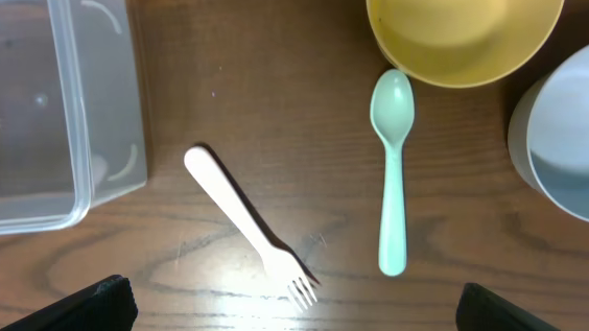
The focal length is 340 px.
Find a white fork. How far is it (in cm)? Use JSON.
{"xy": [246, 220], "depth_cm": 27.8}
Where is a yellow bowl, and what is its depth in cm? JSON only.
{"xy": [461, 33], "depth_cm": 25.2}
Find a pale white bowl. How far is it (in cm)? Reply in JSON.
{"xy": [575, 134], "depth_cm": 25.5}
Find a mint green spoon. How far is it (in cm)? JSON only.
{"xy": [393, 169], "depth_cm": 26.3}
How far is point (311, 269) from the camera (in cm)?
28.5
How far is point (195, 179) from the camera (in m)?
0.281
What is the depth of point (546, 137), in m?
0.256
